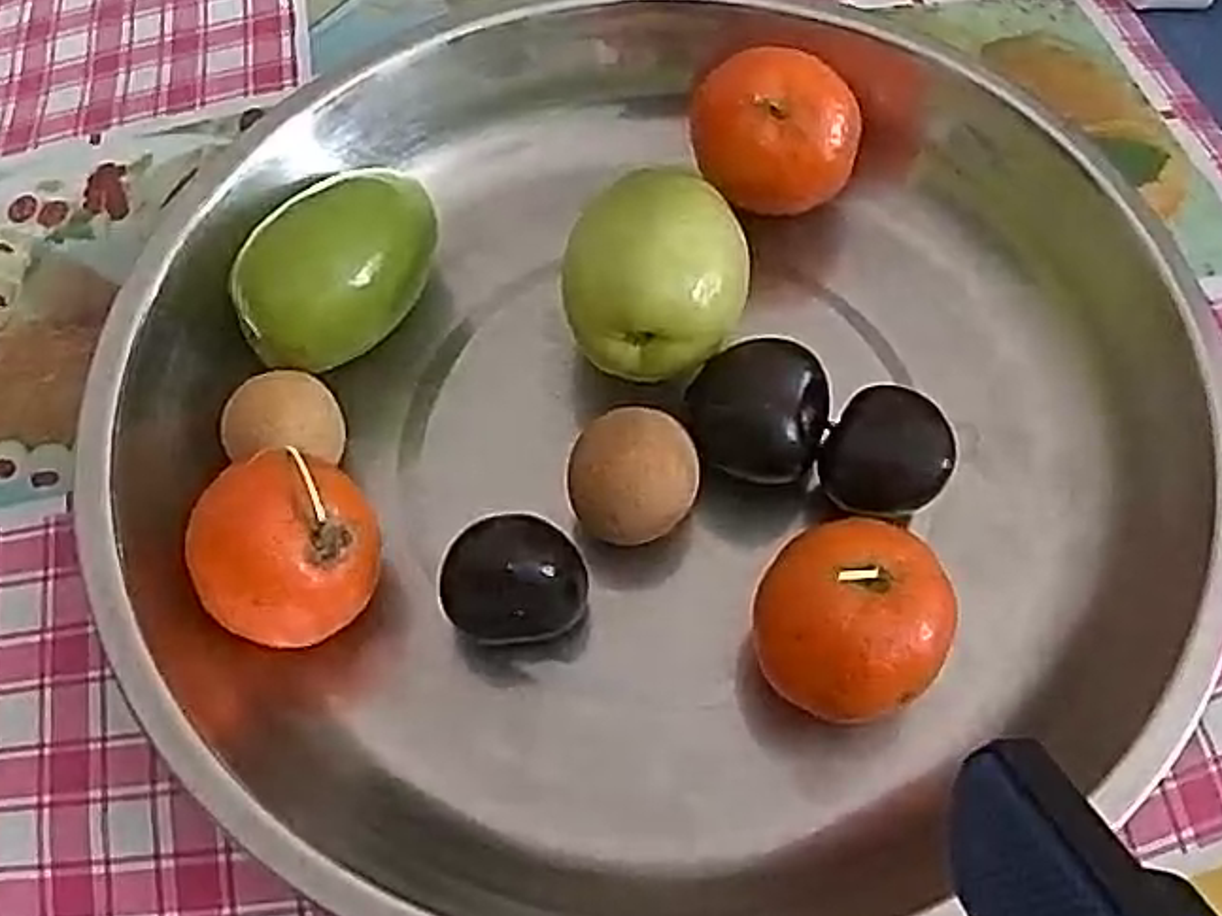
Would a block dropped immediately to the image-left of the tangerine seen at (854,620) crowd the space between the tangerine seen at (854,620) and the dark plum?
Yes.
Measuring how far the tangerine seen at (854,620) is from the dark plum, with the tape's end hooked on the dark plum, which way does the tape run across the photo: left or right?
Right.
